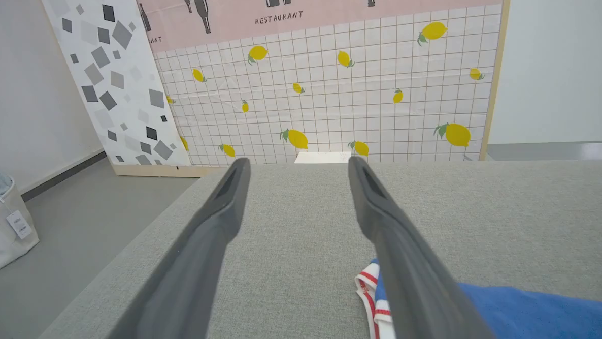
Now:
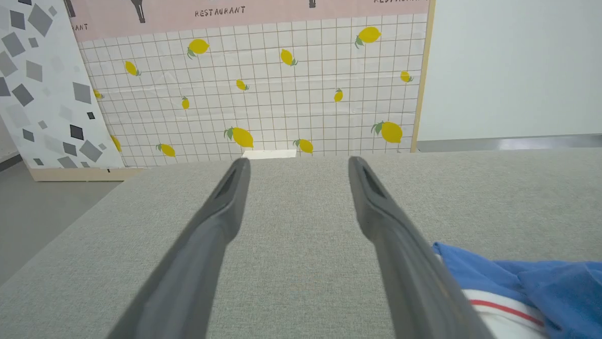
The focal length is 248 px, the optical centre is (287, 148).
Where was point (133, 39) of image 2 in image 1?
[200, 48]
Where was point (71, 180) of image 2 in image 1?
[146, 175]
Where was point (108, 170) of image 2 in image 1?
[177, 167]
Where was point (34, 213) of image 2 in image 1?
[116, 203]
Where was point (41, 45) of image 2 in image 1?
[123, 57]
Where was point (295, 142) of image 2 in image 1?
[350, 144]
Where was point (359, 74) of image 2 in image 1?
[422, 73]
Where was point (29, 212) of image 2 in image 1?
[112, 202]
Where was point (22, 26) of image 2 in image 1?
[107, 41]
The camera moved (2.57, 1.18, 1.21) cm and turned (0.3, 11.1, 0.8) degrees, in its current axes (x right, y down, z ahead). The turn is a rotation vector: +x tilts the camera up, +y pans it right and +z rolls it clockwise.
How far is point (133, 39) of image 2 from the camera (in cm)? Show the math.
Same point in image 1: (200, 48)
Lens distortion: small
Corrected for the turn = (200, 48) rotated by (-0.3, -11.1, -0.8) degrees = (140, 42)
Disparity in x = 140 - 133 = 7 px, too small to triangulate
Estimated depth ≈ 88.6 cm
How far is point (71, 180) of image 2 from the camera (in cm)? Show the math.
Same point in image 1: (146, 175)
Lens distortion: small
Corrected for the turn = (146, 175) rotated by (-0.3, -11.1, -0.8) degrees = (74, 183)
Disparity in x = 74 - 71 = 3 px, too small to triangulate
Estimated depth ≈ 124.0 cm
